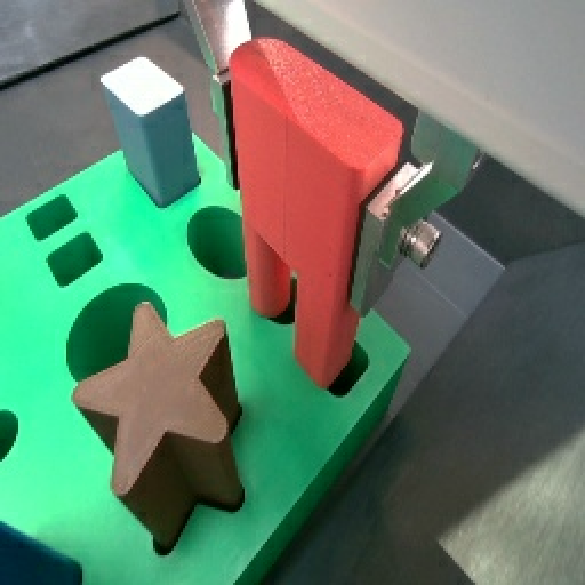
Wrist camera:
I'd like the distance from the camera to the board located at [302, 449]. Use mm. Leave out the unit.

161

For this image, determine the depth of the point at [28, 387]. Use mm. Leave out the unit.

176

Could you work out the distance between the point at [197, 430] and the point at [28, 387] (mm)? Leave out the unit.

119

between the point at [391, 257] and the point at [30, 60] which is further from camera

point at [30, 60]

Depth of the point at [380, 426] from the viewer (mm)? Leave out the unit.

219

